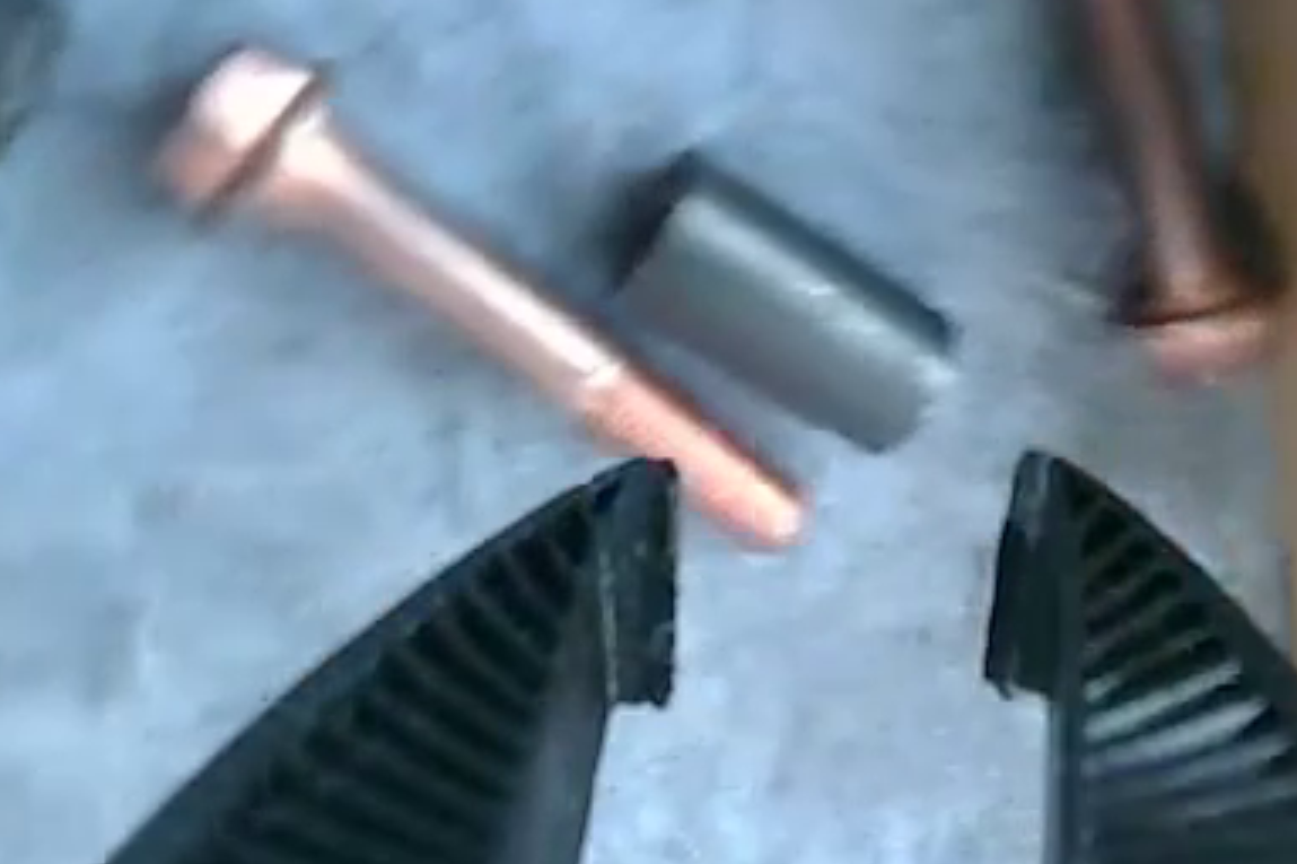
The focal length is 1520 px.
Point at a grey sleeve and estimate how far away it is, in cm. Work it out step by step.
Location: (783, 303)
Endpoints: (651, 230), (937, 398)
Apparent size = sqrt((937 - 651)**2 + (398 - 230)**2) = 332 px
Real size ~ 3.5 cm
Distance from the camera = focal length * real size / apparent size = 1520 * 3.5 / 332 = 16.0 cm
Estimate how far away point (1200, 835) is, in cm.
8.6
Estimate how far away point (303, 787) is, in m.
0.088
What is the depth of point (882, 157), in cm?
16.4
